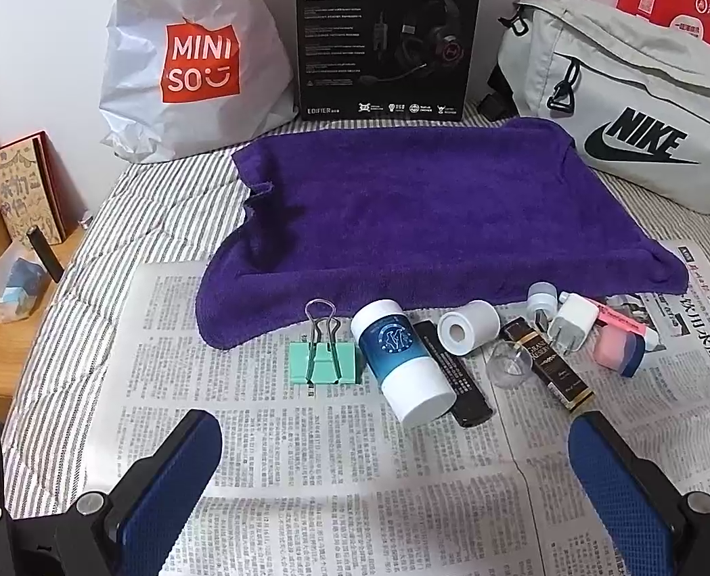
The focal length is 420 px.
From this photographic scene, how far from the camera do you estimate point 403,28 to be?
1.344ft

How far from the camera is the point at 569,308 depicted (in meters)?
0.260

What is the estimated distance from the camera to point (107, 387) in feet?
0.830

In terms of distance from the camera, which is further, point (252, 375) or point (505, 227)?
point (505, 227)

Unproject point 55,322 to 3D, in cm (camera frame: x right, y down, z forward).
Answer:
(-26.8, 2.9, 29.8)

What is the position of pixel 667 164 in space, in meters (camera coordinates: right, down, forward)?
(0.355, -0.147, 0.364)

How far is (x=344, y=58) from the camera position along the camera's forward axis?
0.440 m

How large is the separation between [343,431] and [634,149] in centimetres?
43.0

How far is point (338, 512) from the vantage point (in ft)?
0.646

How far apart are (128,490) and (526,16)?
22.46 inches

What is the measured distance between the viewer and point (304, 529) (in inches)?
7.48

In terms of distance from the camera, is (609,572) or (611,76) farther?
(611,76)

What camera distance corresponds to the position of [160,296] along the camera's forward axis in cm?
30.9

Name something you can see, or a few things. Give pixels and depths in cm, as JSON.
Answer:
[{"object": "mint-green metal binder clip", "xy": [325, 360], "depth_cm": 25.6}]

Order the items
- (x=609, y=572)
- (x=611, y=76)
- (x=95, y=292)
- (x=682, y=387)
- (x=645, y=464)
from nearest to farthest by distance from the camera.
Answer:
(x=645, y=464) → (x=609, y=572) → (x=682, y=387) → (x=95, y=292) → (x=611, y=76)

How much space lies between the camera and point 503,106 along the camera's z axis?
1.664ft

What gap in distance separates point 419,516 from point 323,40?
0.473 metres

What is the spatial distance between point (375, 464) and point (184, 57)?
407mm
